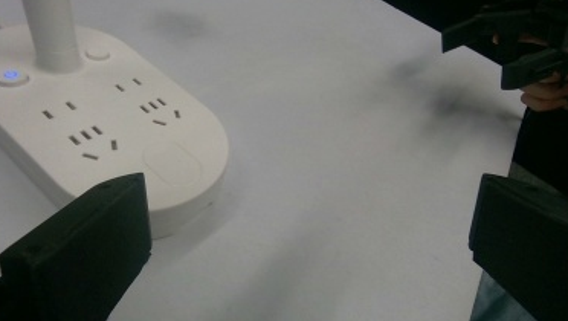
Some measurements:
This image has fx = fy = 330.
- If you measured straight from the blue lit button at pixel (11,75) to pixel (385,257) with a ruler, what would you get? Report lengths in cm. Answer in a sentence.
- The direct distance between the blue lit button at pixel (11,75) and pixel (385,257) works out to 25.1 cm.
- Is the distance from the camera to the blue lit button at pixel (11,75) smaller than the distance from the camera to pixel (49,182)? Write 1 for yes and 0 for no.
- 0
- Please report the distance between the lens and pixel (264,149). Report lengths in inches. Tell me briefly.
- Measured from the camera, pixel (264,149) is 10.0 in away.
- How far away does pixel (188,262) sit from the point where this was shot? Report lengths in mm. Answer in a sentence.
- The estimated depth of pixel (188,262) from the camera is 179 mm.
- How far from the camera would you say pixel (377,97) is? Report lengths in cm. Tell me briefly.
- Pixel (377,97) sits 35.4 cm from the camera.
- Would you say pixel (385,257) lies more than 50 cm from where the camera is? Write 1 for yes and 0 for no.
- 0
